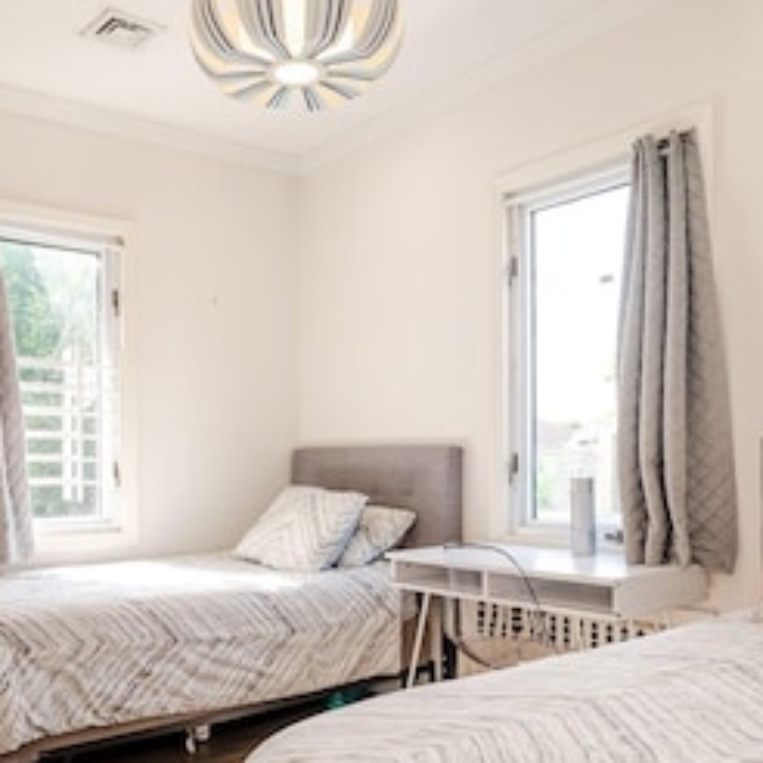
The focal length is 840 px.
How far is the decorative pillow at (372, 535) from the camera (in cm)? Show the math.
Edge pixels: (338, 567), (414, 512)
Actual size ≈ 40.9 cm
Apparent size = √((414 − 338)² + (567 − 512)²) = 94 px
Distance = focal length × actual size / apparent size = 840 × 40.9 / 94 = 365.5 cm
